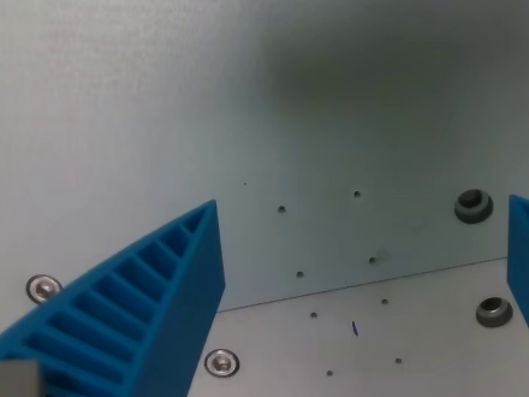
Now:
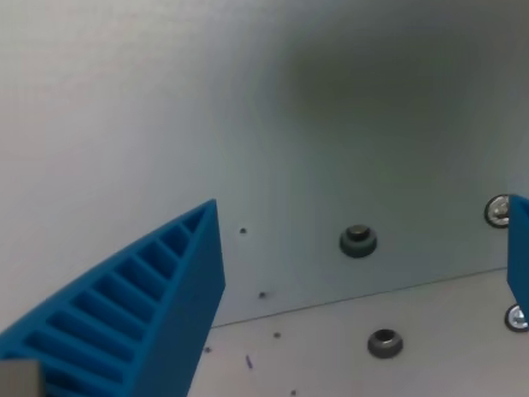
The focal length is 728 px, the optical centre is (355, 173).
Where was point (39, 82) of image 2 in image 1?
[161, 35]
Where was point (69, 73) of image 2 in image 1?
[192, 27]
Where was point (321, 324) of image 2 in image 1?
[428, 292]
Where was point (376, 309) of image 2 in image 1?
[485, 278]
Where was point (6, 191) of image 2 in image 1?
[119, 149]
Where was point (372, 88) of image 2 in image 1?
[501, 46]
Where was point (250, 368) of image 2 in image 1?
[352, 336]
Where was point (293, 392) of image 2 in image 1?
[394, 362]
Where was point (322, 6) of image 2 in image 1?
out of view
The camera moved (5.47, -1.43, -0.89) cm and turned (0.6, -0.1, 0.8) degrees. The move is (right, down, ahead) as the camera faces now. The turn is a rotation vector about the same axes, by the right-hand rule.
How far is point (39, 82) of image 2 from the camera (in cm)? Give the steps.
Same point in image 1: (161, 35)
Lens distortion: small
With the camera's turn undone = (161, 35) rotated by (-0.6, 0.1, -0.8) degrees = (161, 46)
Shift in x = 161 - 39 = 122 px
Pixels from centre = 161 - 355 = -194 px
Depth = (focal length × move right - pixels from centre × move ahead) / shift = (728 × 5.47 - (-194) × (-0.89)) / 122 = (3982.16 - 172.66) / 122 = 3809.5 / 122 = 31.2 cm
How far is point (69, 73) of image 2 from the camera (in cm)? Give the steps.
Same point in image 1: (192, 27)
Lens distortion: small
With the camera's turn undone = (192, 27) rotated by (-0.6, 0.1, -0.8) degrees = (192, 37)
Shift in x = 192 - 69 = 123 px
Pixels from centre = 192 - 355 = -163 px
Depth = (focal length × move right - pixels from centre × move ahead) / shift = (728 × 5.47 - (-163) × (-0.89)) / 123 = (3982.16 - 145.07) / 123 = 3837.09 / 123 = 31.2 cm
